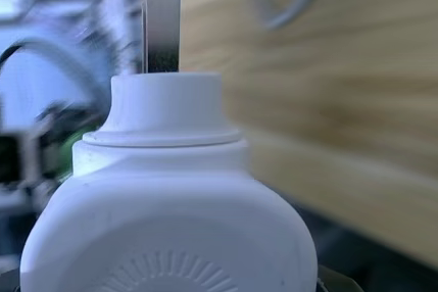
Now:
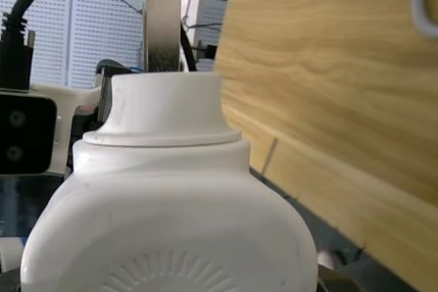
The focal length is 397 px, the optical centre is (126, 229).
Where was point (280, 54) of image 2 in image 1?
[192, 57]
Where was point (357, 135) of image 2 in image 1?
[254, 106]
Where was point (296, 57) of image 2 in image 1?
[203, 57]
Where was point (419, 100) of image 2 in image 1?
[282, 72]
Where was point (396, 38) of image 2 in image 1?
[259, 30]
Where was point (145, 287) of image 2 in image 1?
moved
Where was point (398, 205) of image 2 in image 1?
[290, 151]
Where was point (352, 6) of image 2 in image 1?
[228, 11]
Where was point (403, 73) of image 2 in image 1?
[269, 54]
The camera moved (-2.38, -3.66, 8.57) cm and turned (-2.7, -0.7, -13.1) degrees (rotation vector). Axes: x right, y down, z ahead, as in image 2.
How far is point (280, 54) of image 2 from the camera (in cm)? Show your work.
Same point in image 1: (192, 57)
Lens distortion: small
Without the rotation = (192, 57) rotated by (2.7, 0.7, 13.1) degrees = (239, 55)
Disparity in x = 239 − 280 = -41 px
Pixels from centre = 239 − 126 = 113 px
Depth = (focal length × move right − pixels from centre × move ahead) ÷ disparity = (397 × (-2.38) − 113 × 8.57) ÷ (-41) = (-944.86 − 968.41) ÷ (-41) = -1913.27 ÷ (-41) = 46.7 cm
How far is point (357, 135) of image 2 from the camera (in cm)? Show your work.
Same point in image 1: (254, 106)
Lens distortion: small
Without the rotation = (254, 106) rotated by (2.7, 0.7, 13.1) degrees = (288, 118)
Disparity in x = 288 − 357 = -69 px
Pixels from centre = 288 − 126 = 162 px
Depth = (focal length × move right − pixels from centre × move ahead) ÷ disparity = (397 × (-2.38) − 162 × 8.57) ÷ (-69) = (-944.86 − 1388.34) ÷ (-69) = -2333.2 ÷ (-69) = 33.8 cm
